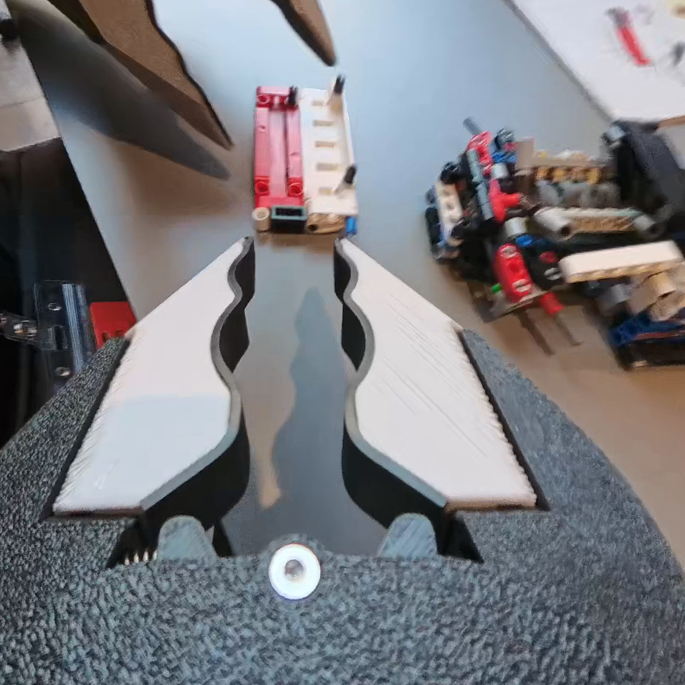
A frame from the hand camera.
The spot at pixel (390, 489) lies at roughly 74 mm from the camera.
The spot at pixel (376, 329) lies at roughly 98 mm from the camera.
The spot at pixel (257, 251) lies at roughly 198 mm from the camera.
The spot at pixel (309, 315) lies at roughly 191 mm from the camera.
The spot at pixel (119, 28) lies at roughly 151 mm from the camera.
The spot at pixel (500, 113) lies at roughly 261 mm from the camera.
